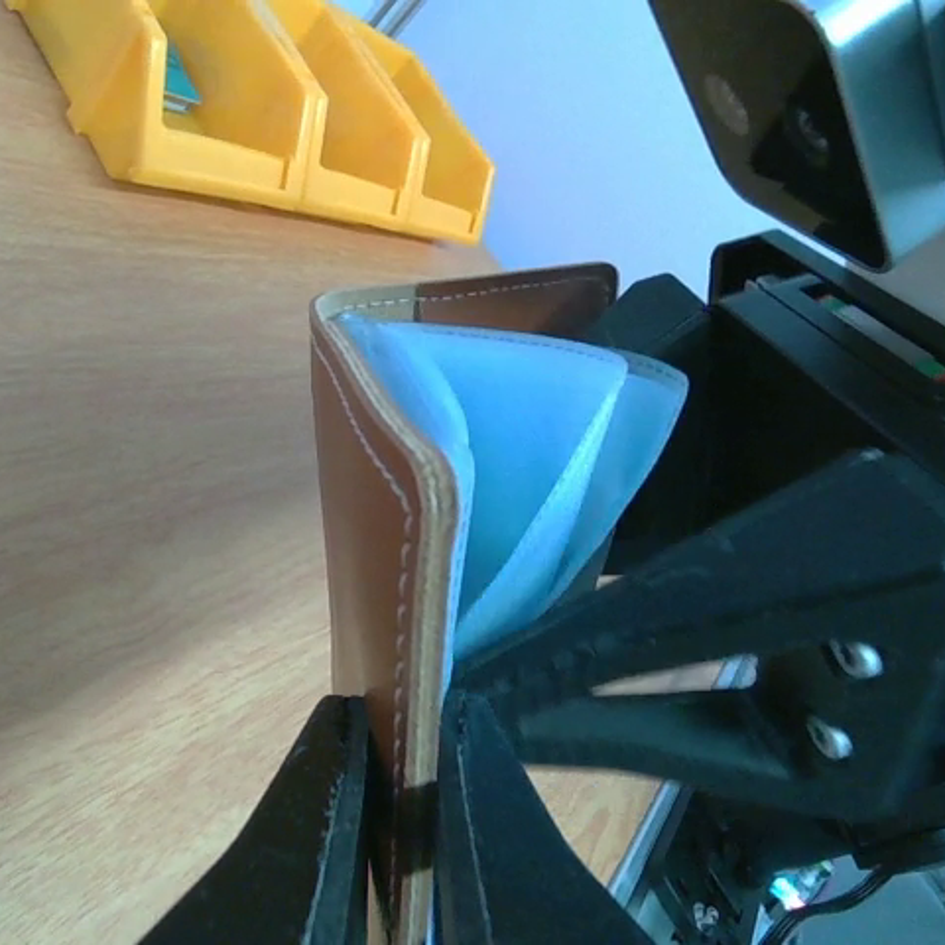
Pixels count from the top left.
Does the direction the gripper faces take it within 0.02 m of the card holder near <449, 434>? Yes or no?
no

